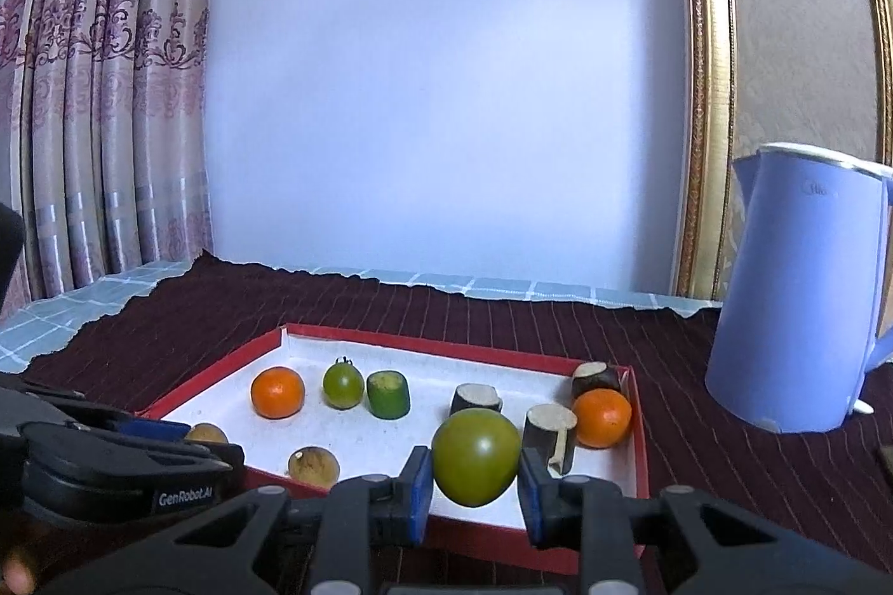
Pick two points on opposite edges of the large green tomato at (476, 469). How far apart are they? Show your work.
Real span ≈ 3.0 cm
Opposite edges: (476, 408), (476, 507)
Apparent span = 507 − 408 = 99 px
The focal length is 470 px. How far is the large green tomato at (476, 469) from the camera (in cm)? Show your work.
Depth = focal length × real span ÷ apparent span = 470 × 3.0 ÷ 99 = 14.2 cm
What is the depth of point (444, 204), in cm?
94.5
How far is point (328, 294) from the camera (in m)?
0.617
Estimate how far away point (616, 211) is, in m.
0.836
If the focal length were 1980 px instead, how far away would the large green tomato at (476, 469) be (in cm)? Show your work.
Depth = focal length × real span ÷ apparent span = 1980 × 3.0 ÷ 99 = 60.0 cm
